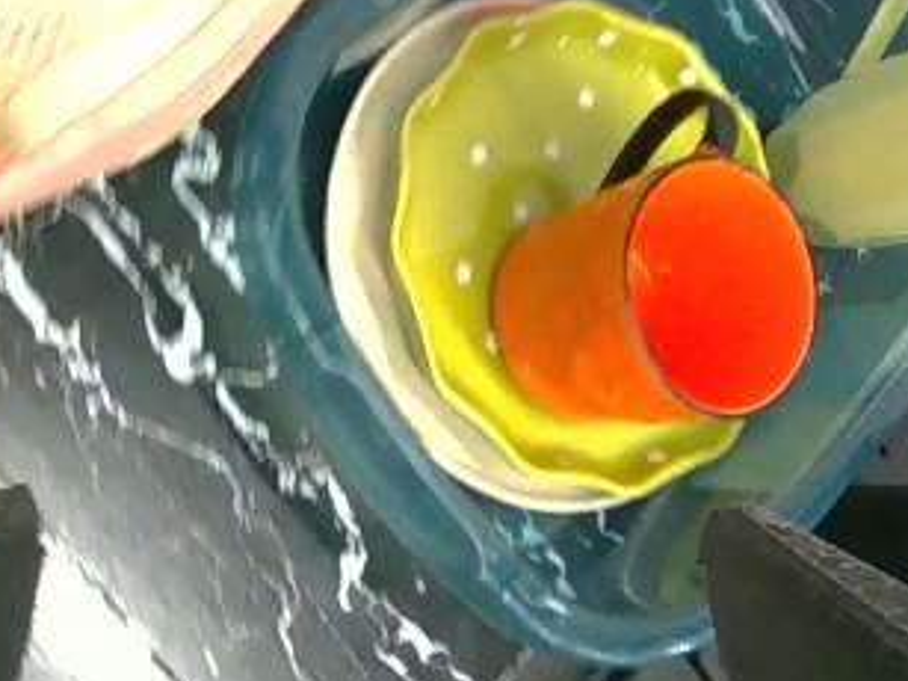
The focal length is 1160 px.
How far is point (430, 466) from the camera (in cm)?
35.6
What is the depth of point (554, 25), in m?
0.46
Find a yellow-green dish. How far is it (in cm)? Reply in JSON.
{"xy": [522, 122], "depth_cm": 46.0}
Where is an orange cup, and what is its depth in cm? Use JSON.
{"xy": [661, 300], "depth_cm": 42.1}
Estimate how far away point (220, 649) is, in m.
0.40
